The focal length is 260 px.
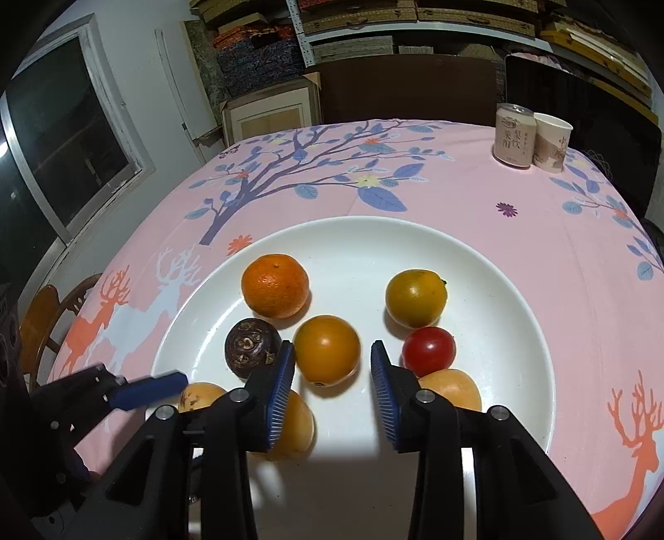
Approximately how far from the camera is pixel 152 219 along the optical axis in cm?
38.3

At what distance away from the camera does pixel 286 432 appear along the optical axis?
10.8 cm

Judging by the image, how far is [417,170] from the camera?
0.305 metres

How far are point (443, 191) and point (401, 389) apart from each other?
0.256 metres

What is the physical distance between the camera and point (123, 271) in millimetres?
297

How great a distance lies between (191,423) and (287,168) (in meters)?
0.387

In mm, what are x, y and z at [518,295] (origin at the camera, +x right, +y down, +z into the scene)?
(115, 8, 129)

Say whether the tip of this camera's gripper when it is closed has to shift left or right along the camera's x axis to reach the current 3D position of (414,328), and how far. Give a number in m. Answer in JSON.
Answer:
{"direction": "right", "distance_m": 0.047}

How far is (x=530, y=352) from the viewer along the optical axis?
4.40 inches

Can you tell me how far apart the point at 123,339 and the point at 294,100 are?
1282 millimetres

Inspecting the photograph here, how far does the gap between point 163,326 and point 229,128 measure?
148.7cm

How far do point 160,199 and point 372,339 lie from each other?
143.6 cm

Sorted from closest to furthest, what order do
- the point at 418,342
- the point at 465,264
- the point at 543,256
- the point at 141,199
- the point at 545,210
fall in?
the point at 418,342, the point at 465,264, the point at 543,256, the point at 545,210, the point at 141,199

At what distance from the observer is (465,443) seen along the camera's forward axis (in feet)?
0.208

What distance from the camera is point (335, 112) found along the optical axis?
107.2cm

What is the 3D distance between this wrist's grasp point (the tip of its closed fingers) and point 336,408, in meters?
0.041

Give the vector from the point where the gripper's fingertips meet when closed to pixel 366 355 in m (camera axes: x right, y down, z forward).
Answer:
(0.020, 0.010, 0.030)

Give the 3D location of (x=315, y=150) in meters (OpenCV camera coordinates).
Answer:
(-0.034, -0.237, 0.411)

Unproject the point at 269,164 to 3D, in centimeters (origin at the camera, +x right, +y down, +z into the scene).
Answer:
(-11.1, -20.5, 40.0)

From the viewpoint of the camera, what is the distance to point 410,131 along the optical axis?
1.288 feet

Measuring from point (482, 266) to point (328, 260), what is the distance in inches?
4.63

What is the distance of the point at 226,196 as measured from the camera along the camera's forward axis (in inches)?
14.28

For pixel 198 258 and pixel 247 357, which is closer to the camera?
pixel 247 357

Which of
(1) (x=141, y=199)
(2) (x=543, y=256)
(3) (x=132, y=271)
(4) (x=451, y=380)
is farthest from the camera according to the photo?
(1) (x=141, y=199)

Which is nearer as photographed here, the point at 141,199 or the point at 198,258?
the point at 198,258

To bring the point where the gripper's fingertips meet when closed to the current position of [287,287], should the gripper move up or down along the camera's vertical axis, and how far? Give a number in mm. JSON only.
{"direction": "up", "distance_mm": 34}

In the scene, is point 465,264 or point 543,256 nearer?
point 465,264
